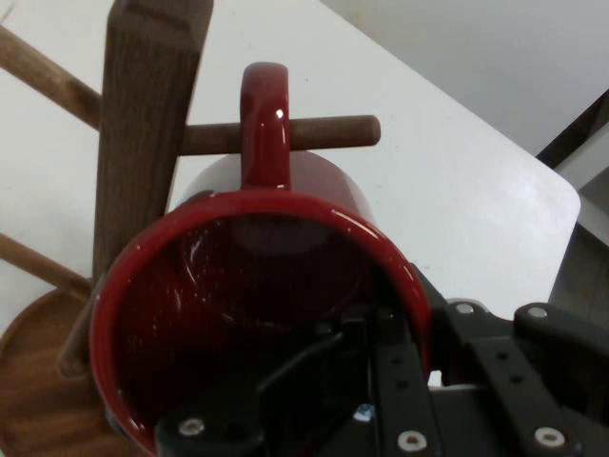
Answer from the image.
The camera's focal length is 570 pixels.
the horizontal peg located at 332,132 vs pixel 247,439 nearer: pixel 247,439
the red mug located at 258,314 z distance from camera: 22.6 centimeters
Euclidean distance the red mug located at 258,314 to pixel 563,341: 12.0 centimeters
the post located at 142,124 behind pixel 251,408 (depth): 4.9 centimeters
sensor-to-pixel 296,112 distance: 58.3 centimeters
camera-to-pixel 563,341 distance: 13.6 centimeters
